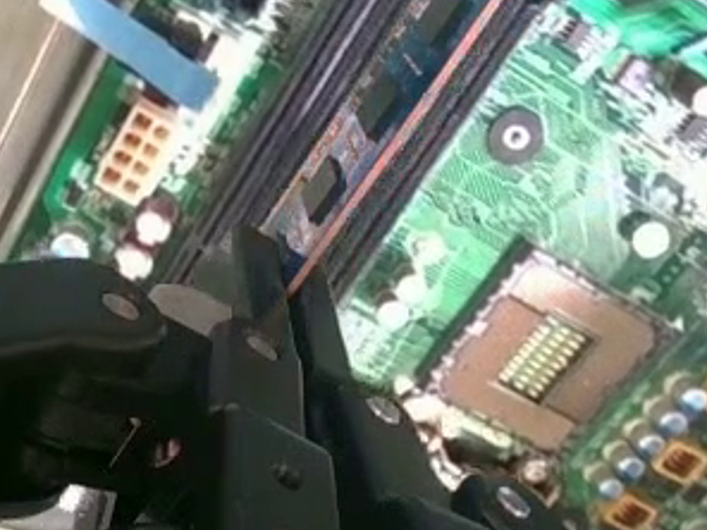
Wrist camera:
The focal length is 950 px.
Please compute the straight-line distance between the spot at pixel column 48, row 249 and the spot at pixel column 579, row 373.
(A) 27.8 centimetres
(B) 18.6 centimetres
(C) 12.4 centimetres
C

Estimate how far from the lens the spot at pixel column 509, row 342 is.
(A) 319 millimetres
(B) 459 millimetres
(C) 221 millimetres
C

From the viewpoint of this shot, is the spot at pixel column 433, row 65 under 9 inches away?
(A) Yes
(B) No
A

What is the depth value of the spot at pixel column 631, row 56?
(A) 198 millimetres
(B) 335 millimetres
A

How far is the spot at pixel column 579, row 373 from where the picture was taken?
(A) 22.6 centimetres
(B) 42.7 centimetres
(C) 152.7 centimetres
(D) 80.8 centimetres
A

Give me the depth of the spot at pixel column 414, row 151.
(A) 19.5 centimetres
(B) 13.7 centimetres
A

